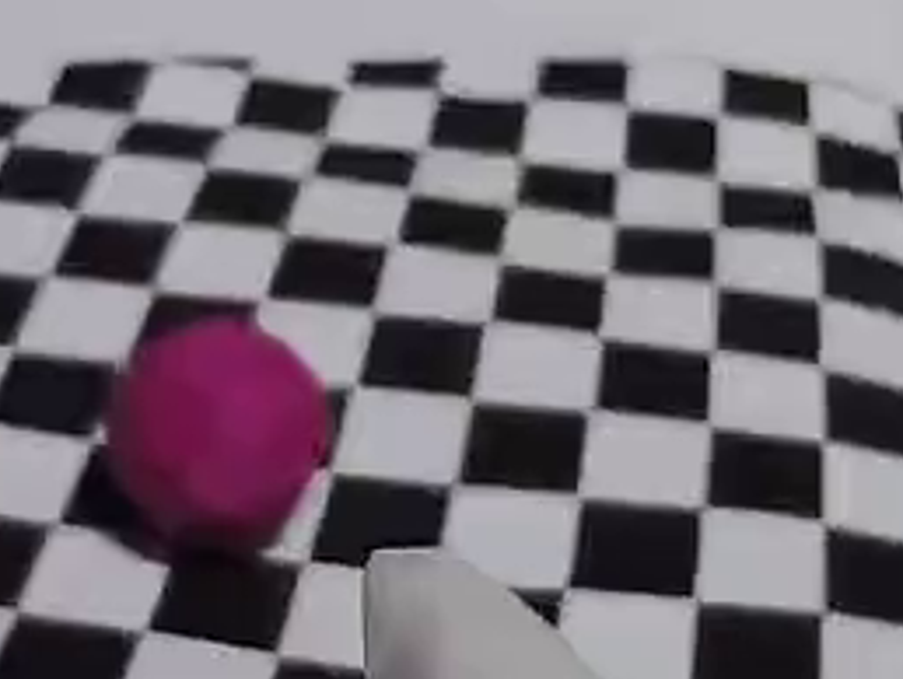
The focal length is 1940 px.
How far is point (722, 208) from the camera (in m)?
0.36
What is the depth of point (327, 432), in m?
0.29
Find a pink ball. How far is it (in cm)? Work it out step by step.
Location: (218, 432)
Opposite edges: (218, 320), (218, 540)
Span in the image = 540 - 320 = 220 px
Actual span ≈ 3.3 cm
Distance from the camera = focal length · actual span / span in the image = 1940 · 3.3 / 220 = 29.1 cm
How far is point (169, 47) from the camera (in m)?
0.42
